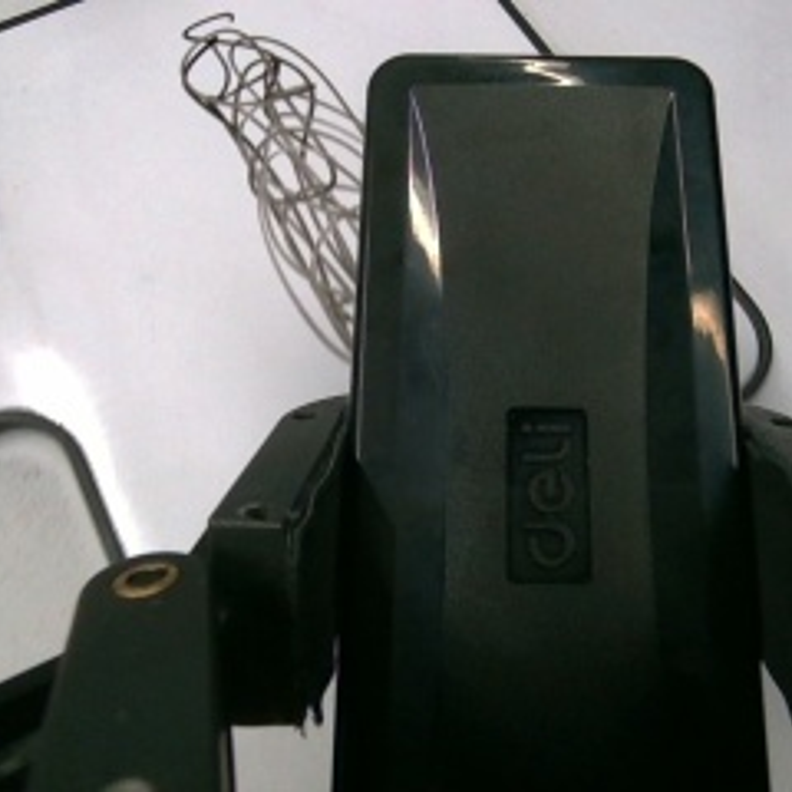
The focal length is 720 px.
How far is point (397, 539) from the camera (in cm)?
7.6
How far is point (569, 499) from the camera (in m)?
0.077
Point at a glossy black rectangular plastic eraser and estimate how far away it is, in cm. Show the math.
Pixel: (552, 608)
Edge pixels: (354, 424), (734, 424)
Apparent size = 734 - 354 = 380 px
Physical size ≈ 4.2 cm
Distance from the camera = focal length · physical size / apparent size = 720 · 4.2 / 380 = 8.0 cm
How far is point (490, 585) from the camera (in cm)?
7.5
